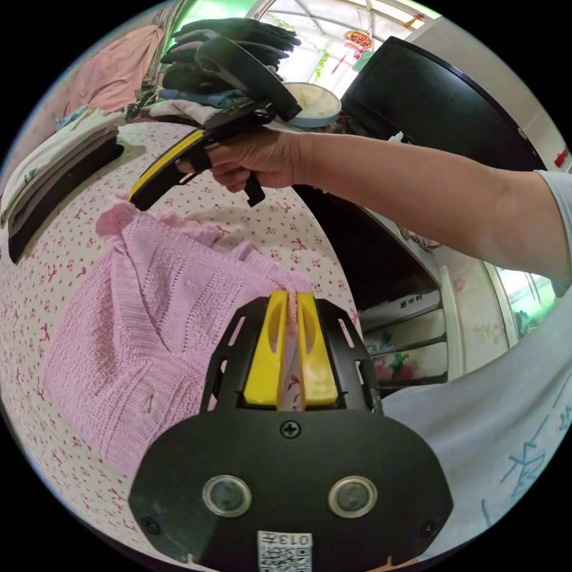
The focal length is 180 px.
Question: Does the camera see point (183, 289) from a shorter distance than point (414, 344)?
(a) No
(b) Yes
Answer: (b)

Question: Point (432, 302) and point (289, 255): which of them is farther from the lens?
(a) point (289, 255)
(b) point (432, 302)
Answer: (b)

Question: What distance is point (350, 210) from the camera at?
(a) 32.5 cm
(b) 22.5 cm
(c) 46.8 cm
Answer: (c)

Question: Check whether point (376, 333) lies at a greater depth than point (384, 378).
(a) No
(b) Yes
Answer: (b)

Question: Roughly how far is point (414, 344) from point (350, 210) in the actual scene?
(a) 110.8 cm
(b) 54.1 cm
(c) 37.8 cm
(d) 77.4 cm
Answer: (b)

